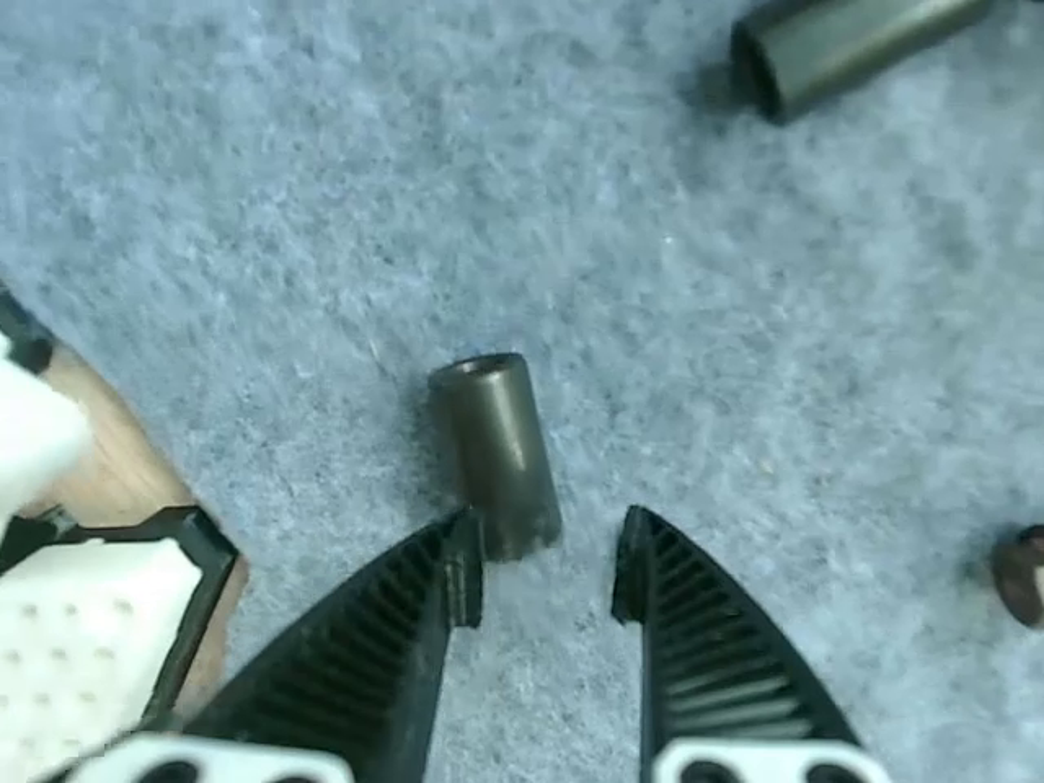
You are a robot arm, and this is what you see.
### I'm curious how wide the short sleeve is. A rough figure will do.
16mm wide.

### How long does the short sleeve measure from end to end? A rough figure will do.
Maybe 36mm.

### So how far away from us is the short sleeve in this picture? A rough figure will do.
Looks like 125mm.

